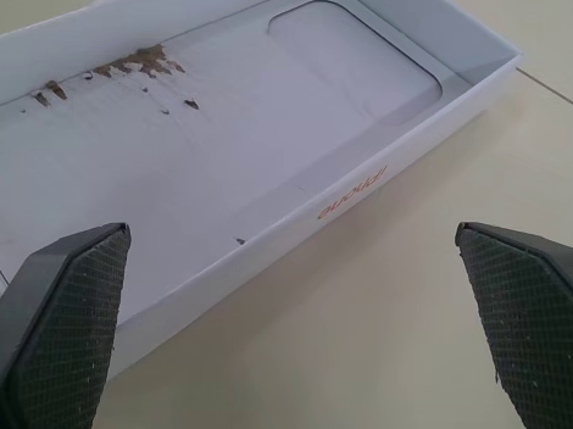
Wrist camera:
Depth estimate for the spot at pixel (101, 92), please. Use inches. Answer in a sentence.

The depth of the spot at pixel (101, 92) is 7.6 in.

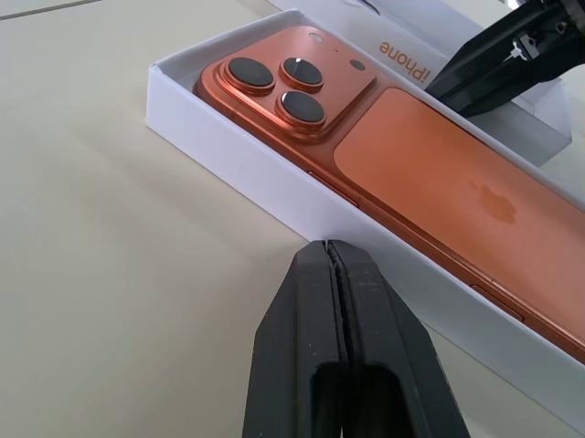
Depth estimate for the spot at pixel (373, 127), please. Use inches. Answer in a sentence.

The depth of the spot at pixel (373, 127) is 4.8 in.

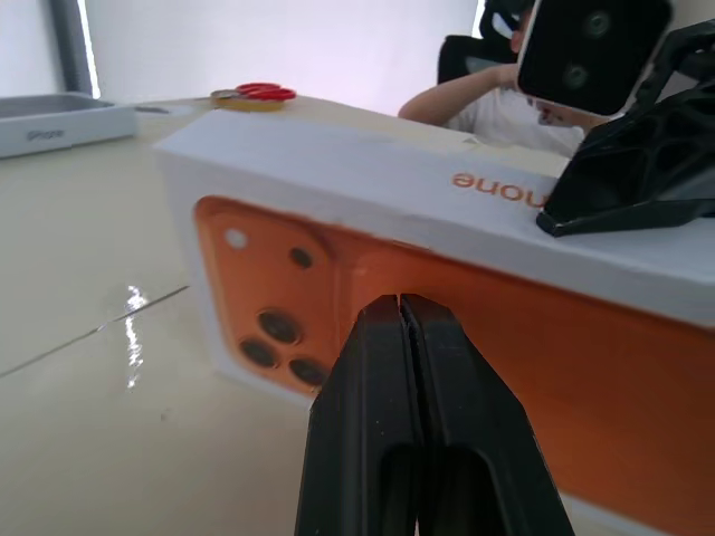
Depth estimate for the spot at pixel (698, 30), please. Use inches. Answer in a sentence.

The depth of the spot at pixel (698, 30) is 5.2 in.

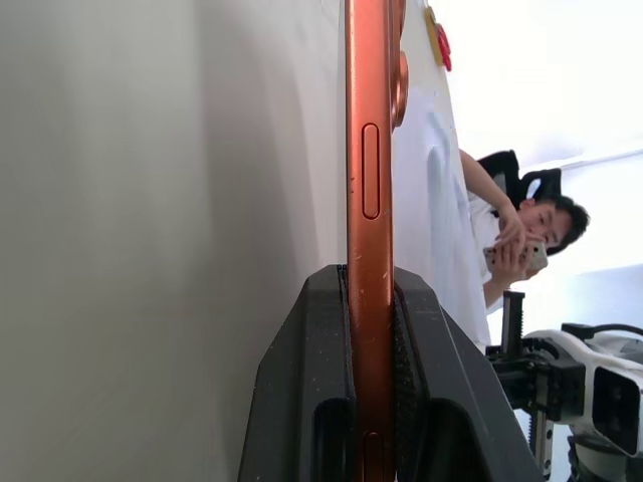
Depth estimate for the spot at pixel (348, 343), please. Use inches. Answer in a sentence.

The depth of the spot at pixel (348, 343) is 2.5 in.

